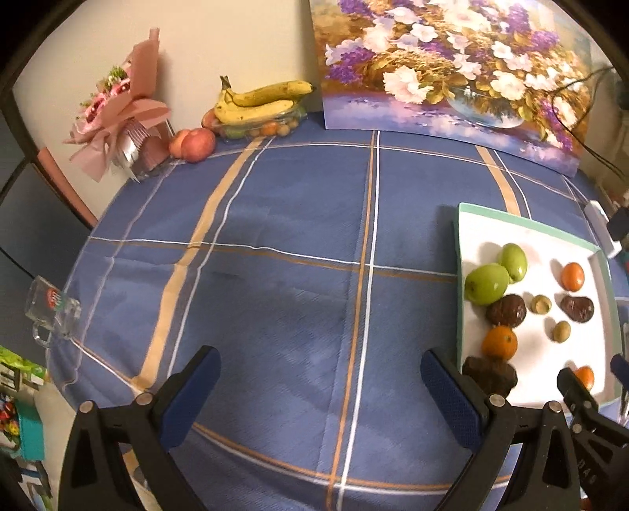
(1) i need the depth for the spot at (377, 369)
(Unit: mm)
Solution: 197
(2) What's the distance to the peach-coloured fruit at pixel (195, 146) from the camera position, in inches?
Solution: 15.1
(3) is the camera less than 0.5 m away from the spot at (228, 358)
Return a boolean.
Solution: True
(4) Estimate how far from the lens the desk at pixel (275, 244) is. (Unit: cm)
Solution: 27.7
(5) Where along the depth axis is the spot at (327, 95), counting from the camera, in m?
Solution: 0.346
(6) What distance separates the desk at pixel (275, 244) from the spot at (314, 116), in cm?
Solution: 35.6
